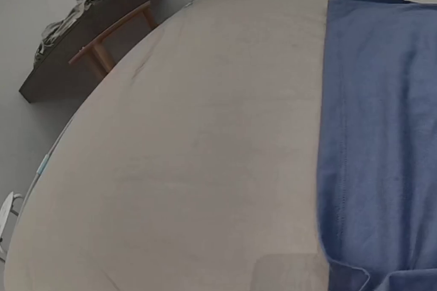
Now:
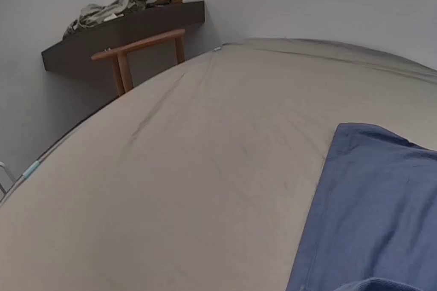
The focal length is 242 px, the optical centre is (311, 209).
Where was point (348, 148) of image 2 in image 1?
[345, 12]
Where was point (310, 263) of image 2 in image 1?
[338, 83]
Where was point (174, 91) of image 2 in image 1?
[160, 40]
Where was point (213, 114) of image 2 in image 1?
[204, 34]
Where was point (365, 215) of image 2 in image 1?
[380, 45]
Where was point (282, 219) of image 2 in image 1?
[297, 64]
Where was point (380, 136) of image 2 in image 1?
out of view
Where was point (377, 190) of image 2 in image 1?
[385, 30]
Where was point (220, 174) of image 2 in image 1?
[225, 60]
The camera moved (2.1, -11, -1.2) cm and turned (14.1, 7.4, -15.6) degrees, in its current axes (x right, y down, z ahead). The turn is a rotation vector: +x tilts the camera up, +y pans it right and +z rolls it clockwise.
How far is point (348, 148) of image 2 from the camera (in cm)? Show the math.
In image 1: (345, 12)
Lens distortion: too large to triangulate
Depth by eye ≈ 38.4 cm
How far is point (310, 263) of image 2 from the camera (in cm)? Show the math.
In image 1: (338, 83)
Lens distortion: too large to triangulate
Depth by eye ≈ 23.8 cm
